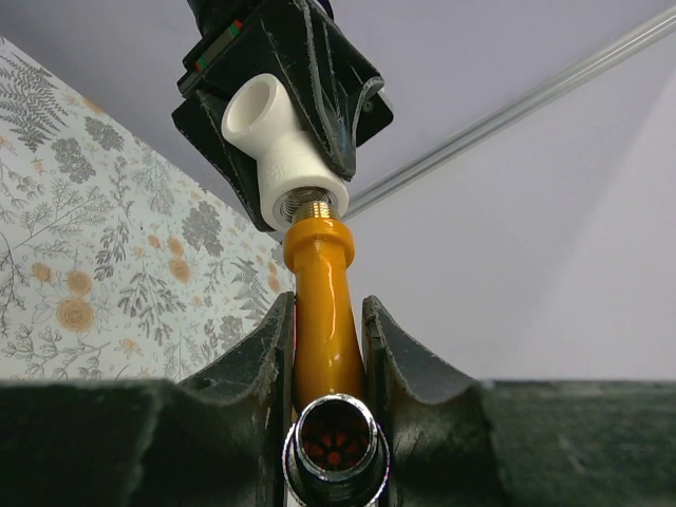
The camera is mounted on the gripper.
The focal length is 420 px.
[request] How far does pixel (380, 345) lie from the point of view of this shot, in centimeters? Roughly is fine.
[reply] Seen from the camera, pixel (380, 345) lies at a depth of 10 cm.
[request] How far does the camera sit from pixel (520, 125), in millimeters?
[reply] The range from the camera to pixel (520, 125) is 812 mm.
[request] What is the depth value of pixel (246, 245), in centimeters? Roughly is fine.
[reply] In this image, the depth of pixel (246, 245) is roughly 80 cm.
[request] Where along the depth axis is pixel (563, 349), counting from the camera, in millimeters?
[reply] From the viewpoint of this photo, pixel (563, 349) is 595 mm away.
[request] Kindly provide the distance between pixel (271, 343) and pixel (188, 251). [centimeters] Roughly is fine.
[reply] Pixel (271, 343) and pixel (188, 251) sit about 59 cm from each other.
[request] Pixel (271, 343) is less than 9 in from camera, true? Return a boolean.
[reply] True
